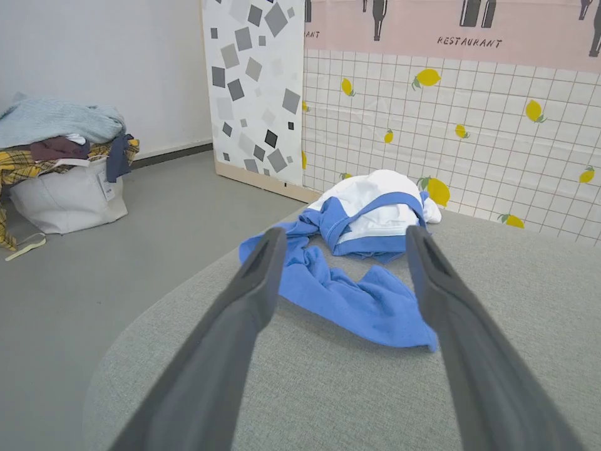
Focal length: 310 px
Q: closest to cam between the point at [512, 316] and the laundry bag at pixel [59, 193]?
A: the point at [512, 316]
Q: What's the depth of the point at [571, 17] in this frame in meters? A rough figure will do.
A: 0.67 m
Q: Looking at this photo, is the point at [128, 222] or the point at [152, 18] farther from where the picture was taken?
A: the point at [152, 18]
Q: What distance separates the point at [453, 165] from the camera in meters? A rough figure will do.
A: 0.98 m
Q: I'd like to know how much farther the point at [166, 73] is than the point at [397, 148] from where the camera is. Measure in meters. A rough figure will do.
A: 0.63 m
